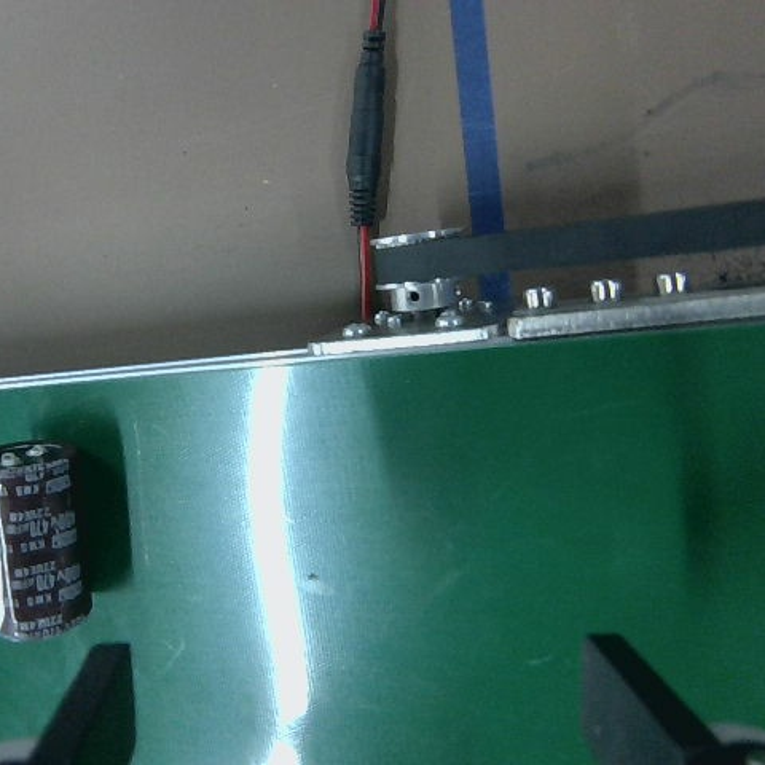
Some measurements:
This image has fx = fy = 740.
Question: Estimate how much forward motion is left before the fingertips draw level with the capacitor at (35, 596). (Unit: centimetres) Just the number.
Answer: 5.5

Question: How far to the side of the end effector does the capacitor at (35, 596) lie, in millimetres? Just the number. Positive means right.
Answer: -88

